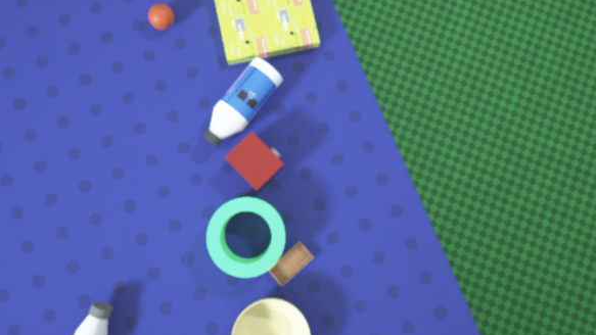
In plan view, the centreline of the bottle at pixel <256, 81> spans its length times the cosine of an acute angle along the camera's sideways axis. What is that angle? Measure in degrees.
52 deg
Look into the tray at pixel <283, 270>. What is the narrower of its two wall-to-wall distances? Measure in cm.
2.9 centimetres
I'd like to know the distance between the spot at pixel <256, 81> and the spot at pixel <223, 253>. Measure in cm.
26.0 centimetres
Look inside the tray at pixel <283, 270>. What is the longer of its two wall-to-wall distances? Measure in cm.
6.1 centimetres
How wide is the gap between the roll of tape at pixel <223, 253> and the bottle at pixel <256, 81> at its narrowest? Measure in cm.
8.5 centimetres
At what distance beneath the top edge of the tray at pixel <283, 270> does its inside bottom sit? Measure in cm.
0.8 centimetres
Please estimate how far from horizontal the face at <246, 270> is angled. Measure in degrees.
0 deg
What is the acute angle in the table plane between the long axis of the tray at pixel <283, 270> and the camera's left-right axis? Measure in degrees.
42 deg
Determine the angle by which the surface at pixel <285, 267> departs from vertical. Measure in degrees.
89 deg
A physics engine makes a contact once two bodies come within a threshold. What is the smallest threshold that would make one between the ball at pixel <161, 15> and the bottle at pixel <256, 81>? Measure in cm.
14.7 centimetres
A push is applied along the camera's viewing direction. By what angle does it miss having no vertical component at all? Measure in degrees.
85 deg
